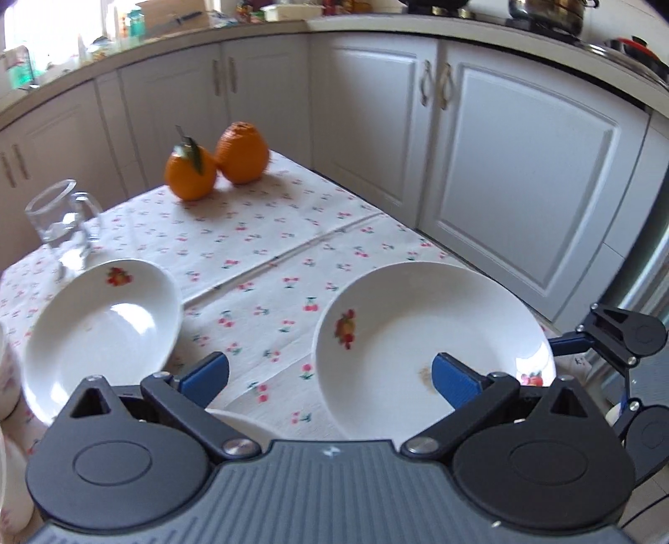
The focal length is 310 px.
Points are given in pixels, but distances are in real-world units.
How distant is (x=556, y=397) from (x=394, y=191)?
3.530 ft

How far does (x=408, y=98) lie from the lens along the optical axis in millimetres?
810

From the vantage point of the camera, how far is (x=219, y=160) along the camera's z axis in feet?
1.317

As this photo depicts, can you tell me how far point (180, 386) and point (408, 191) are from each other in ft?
3.386

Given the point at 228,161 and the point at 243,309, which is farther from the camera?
the point at 228,161

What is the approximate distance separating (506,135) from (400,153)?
1.279 feet

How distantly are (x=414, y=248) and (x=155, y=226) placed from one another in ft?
1.073

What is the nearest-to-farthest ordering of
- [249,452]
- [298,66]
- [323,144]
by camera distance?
[249,452] → [298,66] → [323,144]

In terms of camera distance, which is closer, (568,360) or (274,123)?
(568,360)

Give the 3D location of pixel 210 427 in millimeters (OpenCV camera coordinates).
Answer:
(-30, 37, 68)

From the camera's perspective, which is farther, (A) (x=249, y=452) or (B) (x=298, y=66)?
(B) (x=298, y=66)

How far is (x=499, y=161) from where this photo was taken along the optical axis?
699 millimetres

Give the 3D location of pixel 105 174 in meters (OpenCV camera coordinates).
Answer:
(-0.787, -0.374, 0.830)

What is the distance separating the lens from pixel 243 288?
0.284 meters

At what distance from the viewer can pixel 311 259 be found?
12.34 inches

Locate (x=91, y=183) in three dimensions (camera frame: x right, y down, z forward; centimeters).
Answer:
(-83.5, -34.1, 80.5)

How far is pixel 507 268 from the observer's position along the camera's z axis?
83.4cm

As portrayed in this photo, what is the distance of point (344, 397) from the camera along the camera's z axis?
19.6cm

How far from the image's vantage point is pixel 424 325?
0.247m

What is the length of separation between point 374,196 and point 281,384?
1.060 metres

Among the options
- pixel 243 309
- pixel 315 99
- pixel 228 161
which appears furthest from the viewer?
pixel 315 99

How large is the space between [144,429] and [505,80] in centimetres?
86.3

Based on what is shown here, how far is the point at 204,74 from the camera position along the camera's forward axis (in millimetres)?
850
